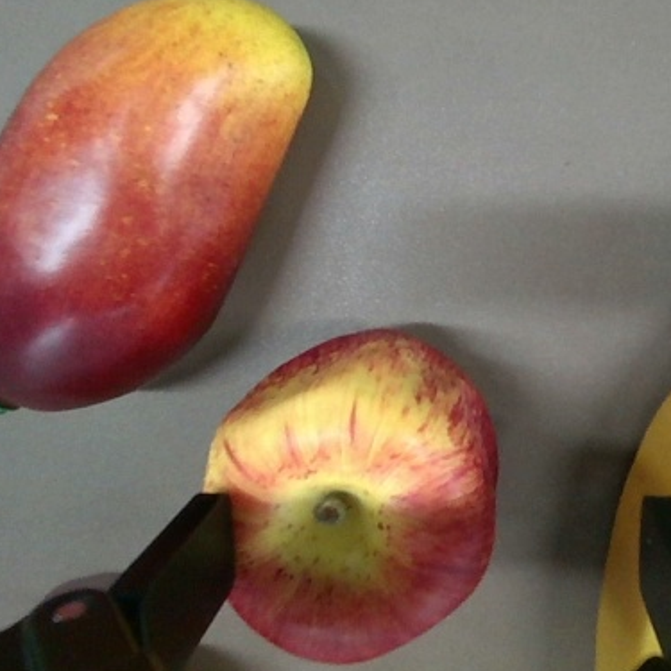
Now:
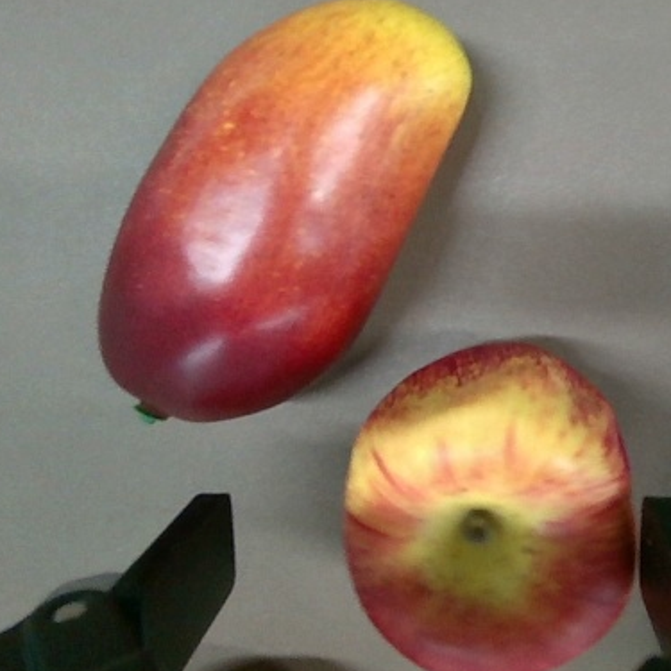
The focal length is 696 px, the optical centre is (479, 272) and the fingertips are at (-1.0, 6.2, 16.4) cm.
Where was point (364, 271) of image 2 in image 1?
[198, 258]
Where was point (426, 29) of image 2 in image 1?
[257, 21]
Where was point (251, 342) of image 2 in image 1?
[84, 330]
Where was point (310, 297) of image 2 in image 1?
[141, 285]
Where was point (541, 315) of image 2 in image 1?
[403, 303]
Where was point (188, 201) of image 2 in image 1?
[12, 191]
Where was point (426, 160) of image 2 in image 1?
[263, 149]
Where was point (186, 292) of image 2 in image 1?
[13, 281]
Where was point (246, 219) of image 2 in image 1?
[69, 208]
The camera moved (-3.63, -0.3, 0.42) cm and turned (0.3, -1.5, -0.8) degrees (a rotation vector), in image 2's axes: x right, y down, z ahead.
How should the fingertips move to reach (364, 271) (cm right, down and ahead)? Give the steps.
Match in image 1: (198, 258)
Lens distortion: small
Corrected for the turn = (198, 258) rotated by (-0.3, 1.5, 0.8) degrees = (219, 258)
Disparity in x = 219 − 364 = -145 px
Pixels from centre = 219 − 479 = -260 px
Depth = (focal length × move right − pixels from centre × move ahead) ÷ disparity = (696 × (-3.63) − (-260) × 0.42) ÷ (-145) = (-2526.48 − (-109.2)) ÷ (-145) = -2417.28 ÷ (-145) = 16.7 cm
Right of the camera = (x − centre x) × depth ÷ focal length = (364 − 479) × 16.7 ÷ 696 = -2.8 cm
Down from the camera = (y − centre y) × depth ÷ focal length = (271 − 272) × 16.7 ÷ 696 = 0.0 cm
From the fingertips = (right, down, depth) − fingertips = (-2.8, 0.0, 16.7) − (-1.0, 6.2, 16.4) = (-1.8, -6.2, 0.3) cm
Is that point where the fingertips would close? no
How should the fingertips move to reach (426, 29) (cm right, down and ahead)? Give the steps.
Match in image 1: (257, 21)
Lens distortion: small
Corrected for the turn = (257, 21) rotated by (-0.3, 1.5, 0.8) degrees = (281, 24)
Disparity in x = 281 − 426 = -145 px
Pixels from centre = 281 − 479 = -198 px
Depth = (focal length × move right − pixels from centre × move ahead) ÷ disparity = (696 × (-3.63) − (-198) × 0.42) ÷ (-145) = (-2526.48 − (-83.16)) ÷ (-145) = -2443.32 ÷ (-145) = 16.9 cm
Right of the camera = (x − centre x) × depth ÷ focal length = (426 − 479) × 16.9 ÷ 696 = -1.3 cm
Down from the camera = (y − centre y) × depth ÷ focal length = (29 − 272) × 16.9 ÷ 696 = -5.9 cm
From the fingertips = (right, down, depth) − fingertips = (-1.3, -5.9, 16.9) − (-1.0, 6.2, 16.4) = (-0.3, -12.1, 0.5) cm
Is that point where the fingertips would close? no
